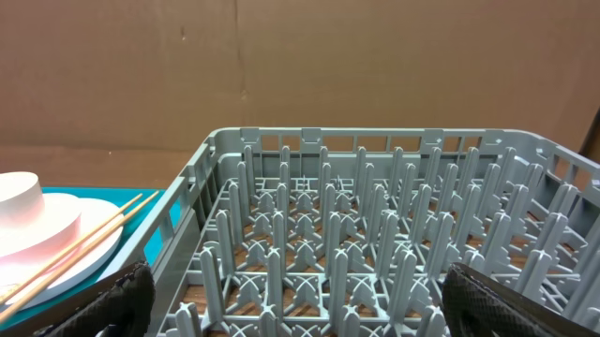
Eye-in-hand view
Would the round pale pink plate at (98, 210) get closer to the centre if the camera's view shifted right?
(A) no
(B) yes
A
Is the round pale pink plate at (98, 210) less or more of a hazard to an arm working on the left side of the view than to one on the right?
(A) less
(B) more
B
